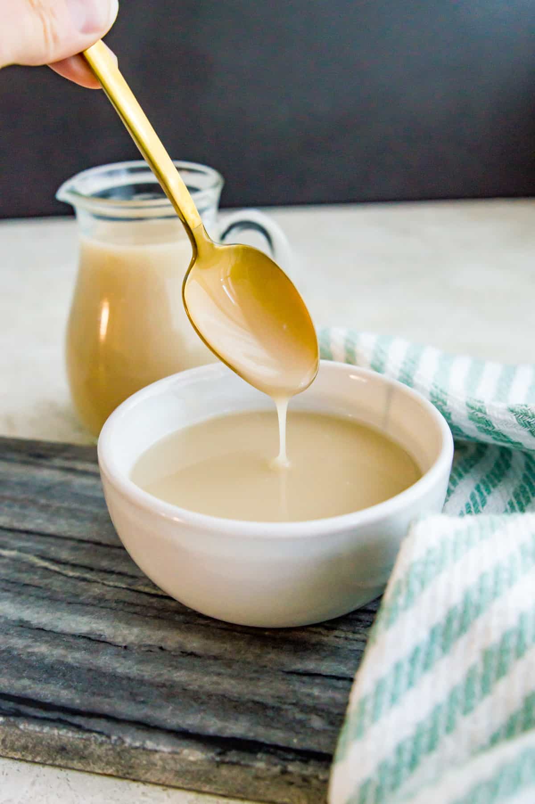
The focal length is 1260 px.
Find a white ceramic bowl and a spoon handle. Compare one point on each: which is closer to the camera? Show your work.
White ceramic bowl: at (269, 549), depth ≈ 35.0 cm
Spoon handle: at (143, 134), depth ≈ 41.5 cm
Depths: 35.0 < 41.5
Closer: white ceramic bowl
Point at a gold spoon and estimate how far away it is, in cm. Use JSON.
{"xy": [224, 272], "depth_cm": 44.1}
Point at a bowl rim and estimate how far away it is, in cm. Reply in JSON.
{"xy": [271, 527], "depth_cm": 34.9}
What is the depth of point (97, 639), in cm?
38.7
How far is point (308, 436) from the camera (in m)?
0.44
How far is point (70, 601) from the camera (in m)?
0.41
